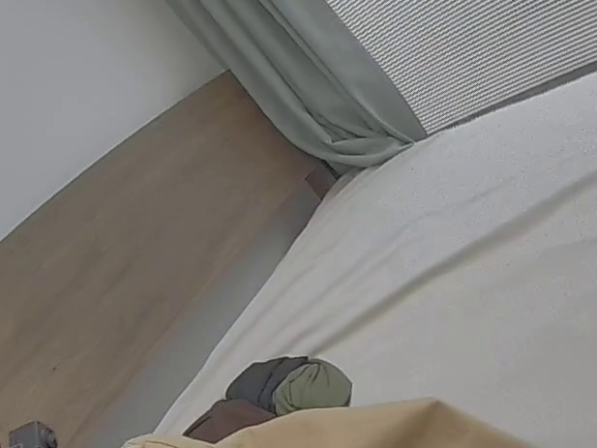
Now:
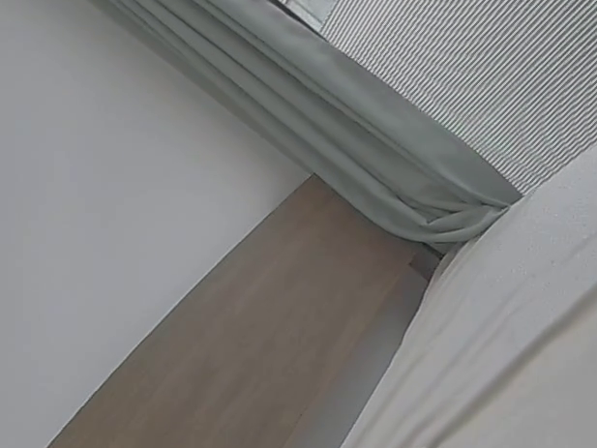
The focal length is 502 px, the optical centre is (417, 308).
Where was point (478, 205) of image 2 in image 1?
[383, 135]
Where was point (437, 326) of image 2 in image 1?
[326, 244]
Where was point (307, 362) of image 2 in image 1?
[193, 258]
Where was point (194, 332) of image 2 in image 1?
[84, 212]
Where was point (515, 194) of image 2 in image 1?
[420, 132]
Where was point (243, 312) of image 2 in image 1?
[136, 198]
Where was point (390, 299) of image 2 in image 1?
[282, 209]
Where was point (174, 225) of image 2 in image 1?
[78, 98]
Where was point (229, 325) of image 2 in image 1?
[121, 210]
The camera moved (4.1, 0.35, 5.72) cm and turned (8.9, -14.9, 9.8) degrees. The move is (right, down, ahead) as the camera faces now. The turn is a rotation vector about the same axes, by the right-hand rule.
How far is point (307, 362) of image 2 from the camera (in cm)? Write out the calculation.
In image 1: (193, 258)
Lens distortion: too large to triangulate
Depth: about 118.0 cm
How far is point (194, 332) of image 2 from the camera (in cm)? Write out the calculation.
In image 1: (84, 212)
Lens distortion: too large to triangulate
Depth: about 107.1 cm
